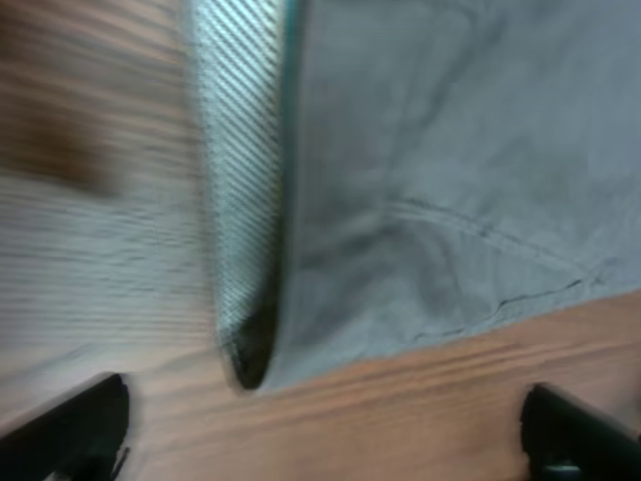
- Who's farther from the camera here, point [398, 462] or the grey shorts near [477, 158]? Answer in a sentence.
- In terms of distance to the camera, between point [398, 462] and the grey shorts near [477, 158] the larger belongs to point [398, 462].
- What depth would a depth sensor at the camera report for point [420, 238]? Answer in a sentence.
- Measured from the camera, point [420, 238] is 0.171 m away.
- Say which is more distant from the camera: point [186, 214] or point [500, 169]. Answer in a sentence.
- Seen from the camera, of point [186, 214] and point [500, 169] the further one is point [500, 169].
